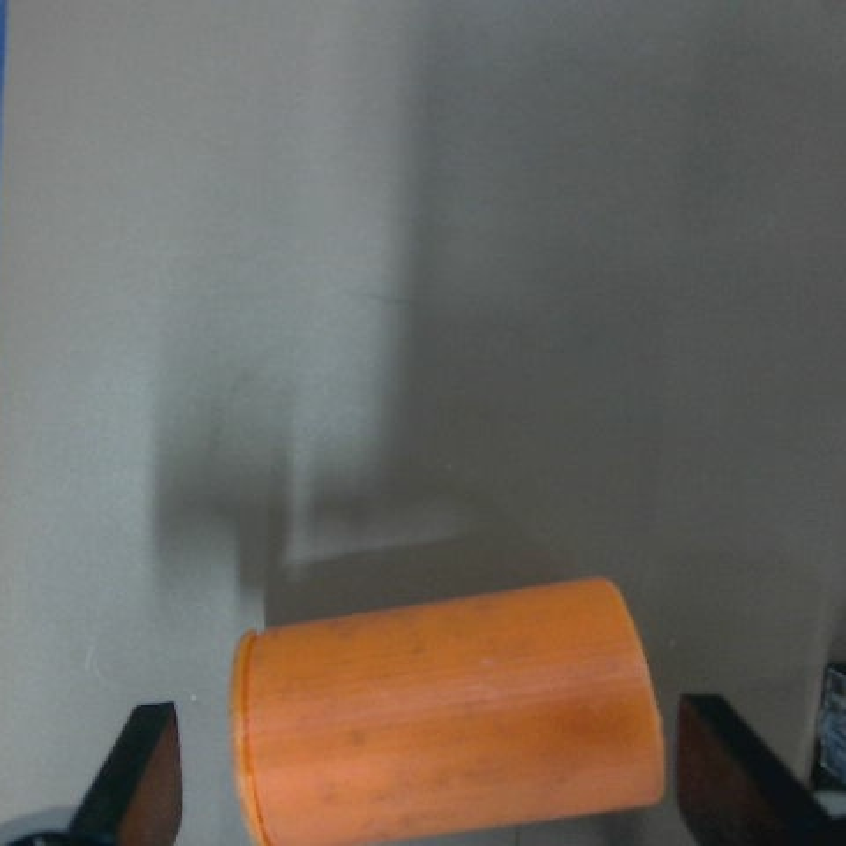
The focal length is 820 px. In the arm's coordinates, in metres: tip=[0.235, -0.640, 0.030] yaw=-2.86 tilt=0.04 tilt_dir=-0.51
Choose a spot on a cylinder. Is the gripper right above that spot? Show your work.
Cylinder: pixel (446, 707)
Going straight down, the gripper lands at: (420, 719)
Error right in the image ≈ 0.005 m
Error up in the image ≈ 0.003 m
Image right, in the arm's axes = (cos(yaw), sin(yaw)) = (cos(-2.86), sin(-2.86)) = (-0.961, -0.278)
Image up, in the arm's axes = (-sin(yaw), cos(yaw)) = (0.278, -0.961)
Move = error right · image right + error up · image up = 0.005 · (-0.961, -0.278) + 0.003 · (0.278, -0.961) = (-0.004, -0.004) m
New position = tip + move = (0.235, -0.640) + (-0.004, -0.004) = (0.231, -0.644) m
Length of the move = √((-0.004)² + (-0.004)²) = 0.006 m
Lined up (within 0.02 m)? 0.006 < 0.02, so yes
